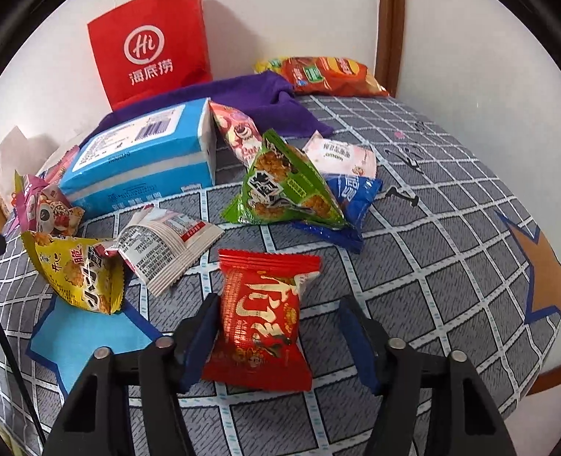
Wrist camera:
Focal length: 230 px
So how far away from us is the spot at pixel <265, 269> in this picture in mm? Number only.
114
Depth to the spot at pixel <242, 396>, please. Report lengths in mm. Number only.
86
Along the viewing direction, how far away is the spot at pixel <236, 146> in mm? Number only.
177
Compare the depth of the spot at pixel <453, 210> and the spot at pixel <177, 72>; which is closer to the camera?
spot at pixel <453, 210>
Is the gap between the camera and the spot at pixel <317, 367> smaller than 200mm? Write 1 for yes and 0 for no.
1
